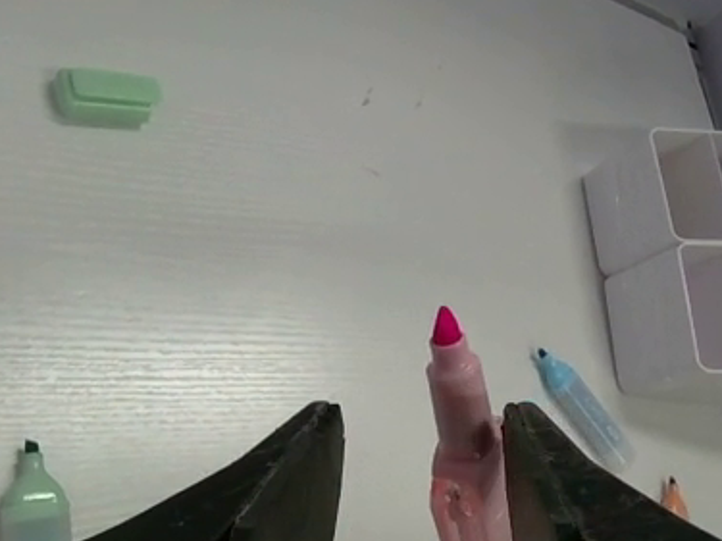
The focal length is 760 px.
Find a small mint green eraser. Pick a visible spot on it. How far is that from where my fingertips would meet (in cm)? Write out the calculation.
Where the fingertips would meet: pixel (420, 414), depth ≈ 14.9 cm
Small mint green eraser: pixel (91, 99), depth ≈ 34.3 cm
Forward = object depth - fingertip depth = 34.3 - 14.9 = 19.4 cm
Right of the fingertips ≈ -15.9 cm
Down from the fingertips ≈ -12.3 cm
Total distance = √(forward² + right² + down²) = √(19.4² + (-15.9)² + (-12.3)²) = 27.9 cm
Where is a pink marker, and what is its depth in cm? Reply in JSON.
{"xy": [468, 464], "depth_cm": 14.3}
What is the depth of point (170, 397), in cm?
33.7
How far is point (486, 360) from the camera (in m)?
0.470
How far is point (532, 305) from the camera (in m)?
0.515
